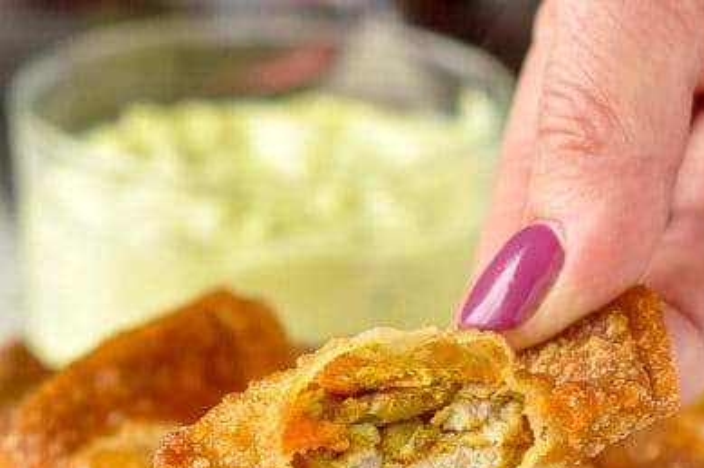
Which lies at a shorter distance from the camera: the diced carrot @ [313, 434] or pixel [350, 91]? diced carrot @ [313, 434]
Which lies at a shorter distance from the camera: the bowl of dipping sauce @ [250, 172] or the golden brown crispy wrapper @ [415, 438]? golden brown crispy wrapper
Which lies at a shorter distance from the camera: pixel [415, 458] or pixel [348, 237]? pixel [415, 458]
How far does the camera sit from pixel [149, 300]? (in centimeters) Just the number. 55.4
